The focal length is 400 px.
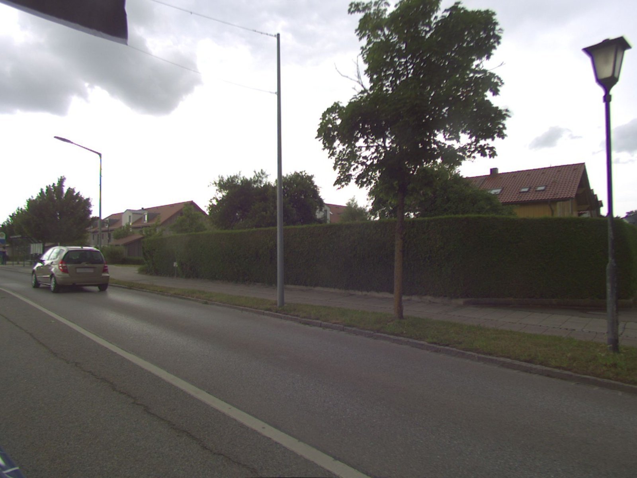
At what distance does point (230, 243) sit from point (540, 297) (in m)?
10.4

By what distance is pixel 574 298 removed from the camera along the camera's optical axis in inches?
410

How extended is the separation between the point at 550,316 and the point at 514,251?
6.67 feet

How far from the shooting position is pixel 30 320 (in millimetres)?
7514

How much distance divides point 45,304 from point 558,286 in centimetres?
1305

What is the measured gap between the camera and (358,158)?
760 centimetres

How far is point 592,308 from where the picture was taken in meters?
10.0

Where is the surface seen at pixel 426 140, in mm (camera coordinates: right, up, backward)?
(1854, 1655, -6980)

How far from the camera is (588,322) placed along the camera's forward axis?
7.85 m

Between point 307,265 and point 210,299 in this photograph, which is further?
point 307,265

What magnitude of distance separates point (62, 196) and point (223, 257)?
22747mm

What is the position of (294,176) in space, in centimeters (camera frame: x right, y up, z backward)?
(-160, 402, -2626)

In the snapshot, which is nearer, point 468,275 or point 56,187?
point 468,275

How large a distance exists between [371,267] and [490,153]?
550 cm

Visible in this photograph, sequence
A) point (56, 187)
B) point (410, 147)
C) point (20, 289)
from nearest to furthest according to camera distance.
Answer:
point (410, 147) → point (20, 289) → point (56, 187)

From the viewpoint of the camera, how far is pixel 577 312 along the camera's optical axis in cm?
907

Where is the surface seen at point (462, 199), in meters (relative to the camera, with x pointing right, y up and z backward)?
(5.92, 1.58, -16.85)

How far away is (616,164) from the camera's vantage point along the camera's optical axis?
578 cm

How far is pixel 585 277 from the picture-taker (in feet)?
34.0

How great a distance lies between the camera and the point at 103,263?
1262 cm

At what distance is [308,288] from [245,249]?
3001mm

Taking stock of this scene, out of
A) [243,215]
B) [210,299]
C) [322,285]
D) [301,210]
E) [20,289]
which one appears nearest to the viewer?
[210,299]

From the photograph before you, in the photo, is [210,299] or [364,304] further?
[210,299]
